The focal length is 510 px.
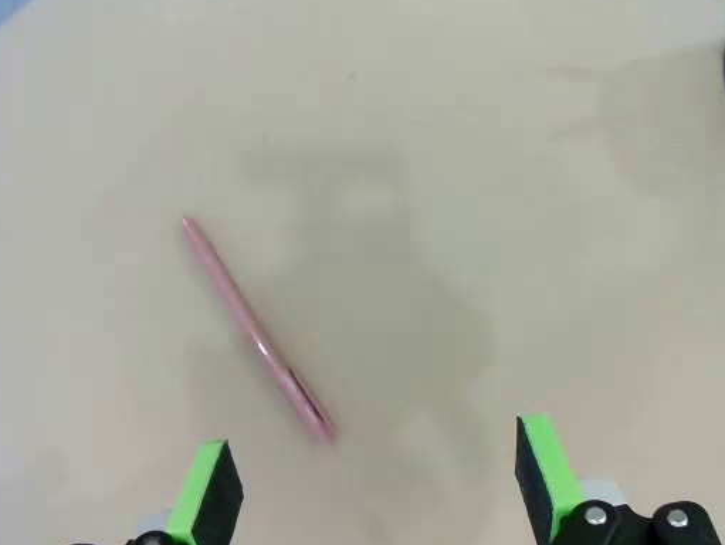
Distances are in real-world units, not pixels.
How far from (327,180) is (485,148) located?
0.283ft

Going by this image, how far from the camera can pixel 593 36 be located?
26.2 centimetres

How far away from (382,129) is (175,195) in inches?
4.55

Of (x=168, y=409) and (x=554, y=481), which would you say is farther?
(x=168, y=409)

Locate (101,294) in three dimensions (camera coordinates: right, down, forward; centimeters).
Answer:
(-14.8, 1.1, 26.6)

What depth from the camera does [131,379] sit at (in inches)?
10.62

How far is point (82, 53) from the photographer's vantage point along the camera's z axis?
255mm

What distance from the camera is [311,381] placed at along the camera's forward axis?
0.895 feet

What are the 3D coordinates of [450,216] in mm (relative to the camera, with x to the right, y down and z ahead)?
(46, -30, 268)

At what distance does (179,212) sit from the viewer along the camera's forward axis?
0.867 ft

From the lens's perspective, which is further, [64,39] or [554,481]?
[64,39]

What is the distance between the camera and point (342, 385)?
0.273 metres

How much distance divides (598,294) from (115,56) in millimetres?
309

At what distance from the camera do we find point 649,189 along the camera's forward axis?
26.9 cm

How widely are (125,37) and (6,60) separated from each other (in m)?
0.090

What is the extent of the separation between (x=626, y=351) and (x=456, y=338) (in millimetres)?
107

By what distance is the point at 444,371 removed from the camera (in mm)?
274

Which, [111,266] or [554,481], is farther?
[111,266]

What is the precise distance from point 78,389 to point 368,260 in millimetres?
187

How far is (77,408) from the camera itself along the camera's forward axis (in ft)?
0.886

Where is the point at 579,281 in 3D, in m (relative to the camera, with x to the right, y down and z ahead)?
(0.122, 0.004, 0.272)
